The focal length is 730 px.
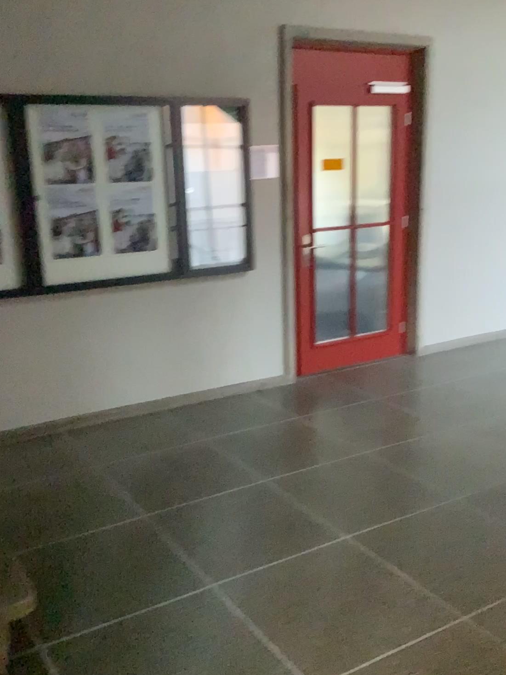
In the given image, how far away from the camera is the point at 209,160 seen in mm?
4825

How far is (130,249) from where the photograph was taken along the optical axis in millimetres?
4678

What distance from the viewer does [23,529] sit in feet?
10.9

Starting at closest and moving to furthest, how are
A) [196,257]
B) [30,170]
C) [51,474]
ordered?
[51,474]
[30,170]
[196,257]

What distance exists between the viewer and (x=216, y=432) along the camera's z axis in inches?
178

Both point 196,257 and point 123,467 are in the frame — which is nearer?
point 123,467

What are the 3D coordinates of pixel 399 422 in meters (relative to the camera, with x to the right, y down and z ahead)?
(0.92, 0.53, 4.60)

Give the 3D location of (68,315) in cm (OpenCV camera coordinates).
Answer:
(-114, -13, 456)

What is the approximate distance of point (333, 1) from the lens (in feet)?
16.3

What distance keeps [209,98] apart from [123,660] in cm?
346

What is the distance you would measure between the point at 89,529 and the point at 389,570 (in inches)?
53.2

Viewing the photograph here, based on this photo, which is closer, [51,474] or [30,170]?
[51,474]

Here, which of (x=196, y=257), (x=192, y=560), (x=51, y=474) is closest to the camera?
(x=192, y=560)

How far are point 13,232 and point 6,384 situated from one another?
91 cm

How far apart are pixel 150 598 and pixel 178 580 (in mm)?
150

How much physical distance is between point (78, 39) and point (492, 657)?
3.77m

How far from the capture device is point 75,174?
4395 millimetres

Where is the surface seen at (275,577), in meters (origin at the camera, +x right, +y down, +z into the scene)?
(0.09, 0.96, 2.93)

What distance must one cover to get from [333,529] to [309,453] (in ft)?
2.90

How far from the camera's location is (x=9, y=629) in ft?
7.43

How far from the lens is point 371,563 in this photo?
301 centimetres

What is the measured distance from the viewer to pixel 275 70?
4.91 meters
